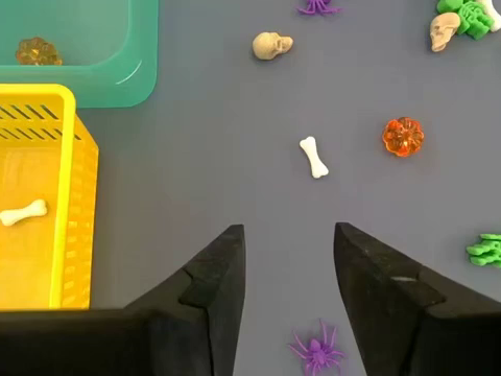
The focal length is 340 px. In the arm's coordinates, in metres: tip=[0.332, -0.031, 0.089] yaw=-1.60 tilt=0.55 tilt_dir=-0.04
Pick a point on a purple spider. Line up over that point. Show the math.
Purple spider: at (317, 355)
Going straight down, the gripper lands at: (271, 248)
Gap right in the picture ≈ 0.027 m
Gap up in the picture ≈ -0.060 m
Picture right, in the arm's axes = (cos(yaw), sin(yaw)) = (cos(-1.60), sin(-1.60)) = (-0.029, -1.000)
Picture up, in the arm's axes = (-sin(yaw), cos(yaw)) = (1.000, -0.029)
Move = gap right × picture right + gap up × picture up = 0.027 × (-0.029, -1.000) + (-0.060) × (1.000, -0.029) = (-0.061, -0.025) m
New position = tip + move = (0.332, -0.031) + (-0.061, -0.025) = (0.271, -0.056) m
Length of the move = √((-0.061)² + (-0.025)²) = 0.066 m
Already lined up (within 0.02 m)? 0.066 ≥ 0.02, so no
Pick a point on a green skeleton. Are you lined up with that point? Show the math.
Green skeleton: at (494, 252)
Going straight down, the gripper lands at: (271, 248)
Gap right in the picture ≈ 0.128 m
Gap up in the picture ≈ -0.002 m
Picture right, in the arm's axes = (cos(yaw), sin(yaw)) = (cos(-1.60), sin(-1.60)) = (-0.029, -1.000)
Picture up, in the arm's axes = (-sin(yaw), cos(yaw)) = (1.000, -0.029)
Move = gap right × picture right + gap up × picture up = 0.128 × (-0.029, -1.000) + (-0.002) × (1.000, -0.029) = (-0.006, -0.128) m
New position = tip + move = (0.332, -0.031) + (-0.006, -0.128) = (0.326, -0.159) m
Length of the move = √((-0.006)² + (-0.128)²) = 0.128 m
Lined up (within 0.02 m)? 0.128 ≥ 0.02, so no
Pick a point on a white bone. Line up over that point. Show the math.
White bone: at (309, 144)
Going straight down, the gripper lands at: (271, 248)
Gap right in the picture ≈ 0.023 m
Gap up in the picture ≈ 0.062 m
Picture right, in the arm's axes = (cos(yaw), sin(yaw)) = (cos(-1.60), sin(-1.60)) = (-0.029, -1.000)
Picture up, in the arm's axes = (-sin(yaw), cos(yaw)) = (1.000, -0.029)
Move = gap right × picture right + gap up × picture up = 0.023 × (-0.029, -1.000) + 0.062 × (1.000, -0.029) = (0.061, -0.025) m
New position = tip + move = (0.332, -0.031) + (0.061, -0.025) = (0.393, -0.056) m
Length of the move = √(0.061² + (-0.025)²) = 0.066 m
Already lined up (within 0.02 m)? 0.066 ≥ 0.02, so no
